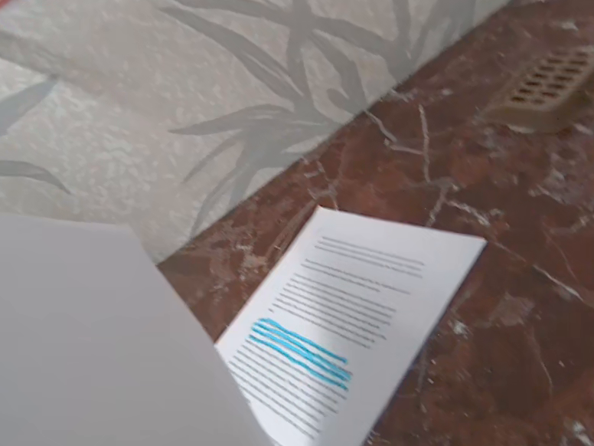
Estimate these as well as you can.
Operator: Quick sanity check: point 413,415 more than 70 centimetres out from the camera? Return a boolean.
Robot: False
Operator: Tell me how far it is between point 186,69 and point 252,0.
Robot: 11.9 centimetres.
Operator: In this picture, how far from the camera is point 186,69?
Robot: 69.8 centimetres.
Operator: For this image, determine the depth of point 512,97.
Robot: 52.4 centimetres.
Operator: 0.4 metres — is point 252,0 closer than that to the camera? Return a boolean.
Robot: False
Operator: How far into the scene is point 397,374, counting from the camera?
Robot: 39.9 centimetres.
